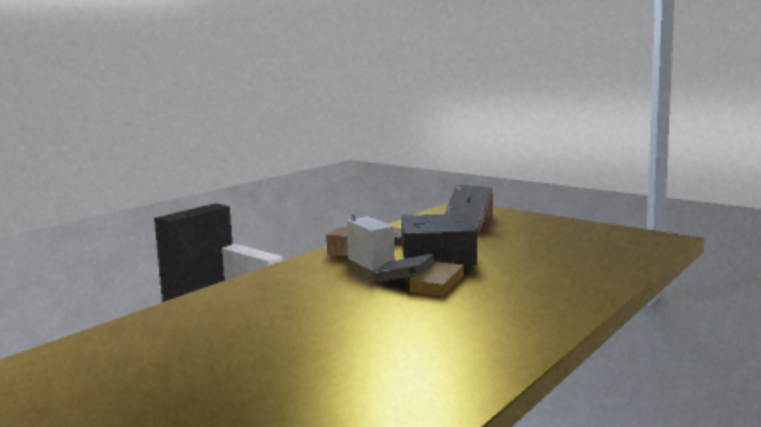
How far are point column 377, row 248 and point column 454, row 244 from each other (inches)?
4.9
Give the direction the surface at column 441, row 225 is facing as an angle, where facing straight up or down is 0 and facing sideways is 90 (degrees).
2
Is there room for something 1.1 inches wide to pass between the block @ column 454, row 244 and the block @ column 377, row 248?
No
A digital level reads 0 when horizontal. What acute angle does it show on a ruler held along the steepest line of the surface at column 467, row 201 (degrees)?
37
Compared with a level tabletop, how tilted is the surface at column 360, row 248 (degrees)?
90
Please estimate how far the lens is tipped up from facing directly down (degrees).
76
